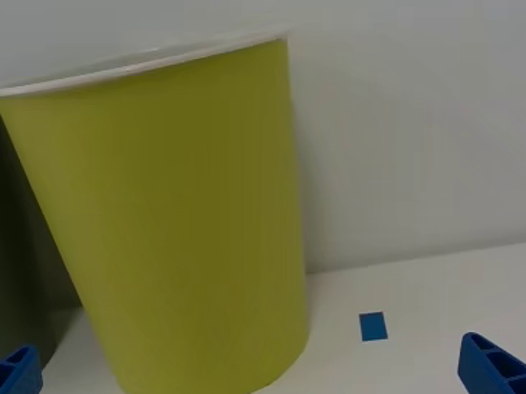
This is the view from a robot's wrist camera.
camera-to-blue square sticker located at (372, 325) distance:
43.7 cm
